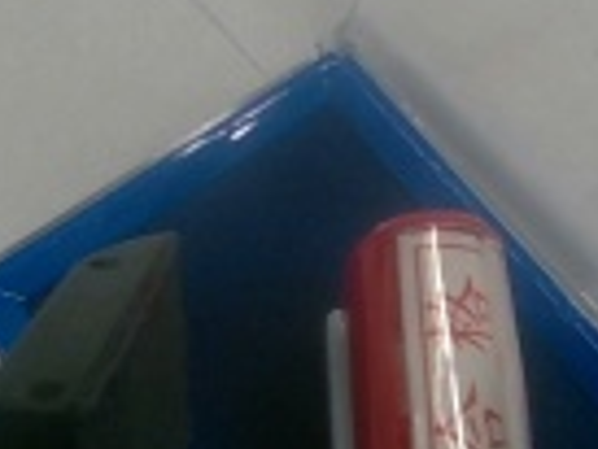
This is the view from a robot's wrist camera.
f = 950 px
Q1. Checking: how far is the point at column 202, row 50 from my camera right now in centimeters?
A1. 20.1 centimetres

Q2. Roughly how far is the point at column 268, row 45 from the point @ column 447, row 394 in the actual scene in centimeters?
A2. 9.9 centimetres

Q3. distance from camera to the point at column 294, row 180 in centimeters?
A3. 17.1 centimetres

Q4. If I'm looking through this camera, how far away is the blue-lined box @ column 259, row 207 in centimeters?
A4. 16.9 centimetres

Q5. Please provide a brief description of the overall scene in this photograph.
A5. The photograph is a blurry close-up of a blue-edged, dark-centred shape that comes to a corner, surrounded by a pale surface. A red cylindrical object with a whitish label bearing red characters is on the right, and a dark grey-green angular piece with dark spots is on the left.

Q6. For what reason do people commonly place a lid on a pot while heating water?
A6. A lid retains heat, which helps the water to boil sooner.

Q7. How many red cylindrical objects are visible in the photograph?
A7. There is one red cylindrical object visible.

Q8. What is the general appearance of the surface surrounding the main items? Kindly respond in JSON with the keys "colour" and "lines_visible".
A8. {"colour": "pale grey or off-white", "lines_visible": true}

